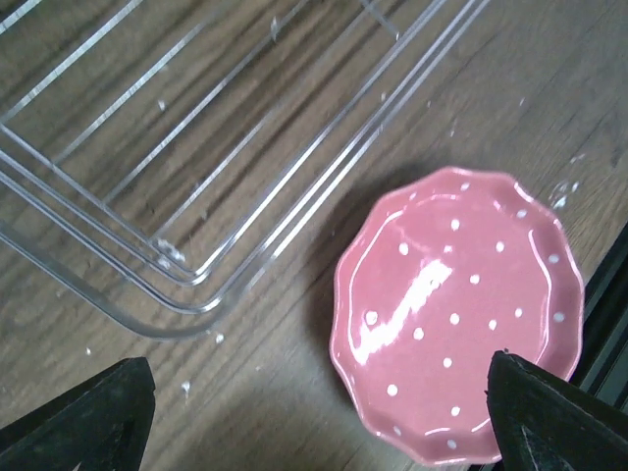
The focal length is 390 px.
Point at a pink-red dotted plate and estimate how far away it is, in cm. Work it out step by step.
Pixel: (461, 314)
Edge pixels: (361, 420), (544, 206)
Span in the image = √((544 - 361)² + (420 - 206)²) = 282 px
Real span ≈ 19.3 cm
Depth = focal length · real span / span in the image = 390 · 19.3 / 282 = 26.7 cm
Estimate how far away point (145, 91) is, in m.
0.224
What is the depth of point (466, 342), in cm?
26.6
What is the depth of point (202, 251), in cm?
23.0
